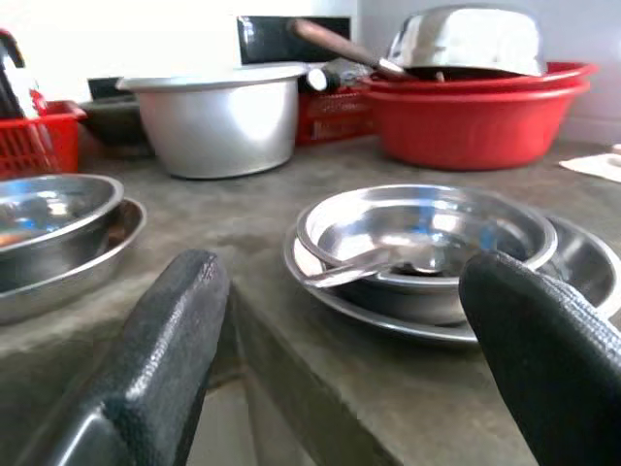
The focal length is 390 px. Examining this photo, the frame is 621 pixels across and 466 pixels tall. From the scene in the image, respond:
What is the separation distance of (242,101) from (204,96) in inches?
1.64

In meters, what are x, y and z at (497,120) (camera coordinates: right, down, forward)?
(0.204, -0.119, 0.434)

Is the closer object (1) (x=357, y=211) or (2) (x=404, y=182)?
(1) (x=357, y=211)

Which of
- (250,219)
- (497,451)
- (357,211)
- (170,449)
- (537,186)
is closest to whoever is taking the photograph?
(170,449)

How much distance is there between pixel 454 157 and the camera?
47.3 cm

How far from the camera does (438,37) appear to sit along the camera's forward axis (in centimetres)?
46.6

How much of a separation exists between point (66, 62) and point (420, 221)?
26.26 inches

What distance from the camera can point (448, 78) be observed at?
0.444 metres

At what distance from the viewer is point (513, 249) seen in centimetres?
23.1

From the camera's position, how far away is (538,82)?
40.9cm

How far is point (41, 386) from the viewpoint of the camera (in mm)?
227

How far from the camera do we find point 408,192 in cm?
29.1

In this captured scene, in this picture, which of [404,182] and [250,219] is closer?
[250,219]

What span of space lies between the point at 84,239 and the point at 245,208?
0.559 ft

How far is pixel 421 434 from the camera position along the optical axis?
0.514ft

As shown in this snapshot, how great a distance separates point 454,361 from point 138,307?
0.543 feet

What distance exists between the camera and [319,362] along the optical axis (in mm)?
197

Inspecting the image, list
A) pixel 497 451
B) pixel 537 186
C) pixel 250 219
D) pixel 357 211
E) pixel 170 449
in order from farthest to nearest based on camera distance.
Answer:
1. pixel 537 186
2. pixel 250 219
3. pixel 357 211
4. pixel 497 451
5. pixel 170 449

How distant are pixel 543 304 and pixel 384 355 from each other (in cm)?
13.5

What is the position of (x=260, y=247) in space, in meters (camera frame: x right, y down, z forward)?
(-0.041, 0.014, 0.318)

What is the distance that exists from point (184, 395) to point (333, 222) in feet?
0.694

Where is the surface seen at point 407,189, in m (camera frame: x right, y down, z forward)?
(0.070, -0.029, 0.292)

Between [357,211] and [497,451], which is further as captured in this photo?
[357,211]
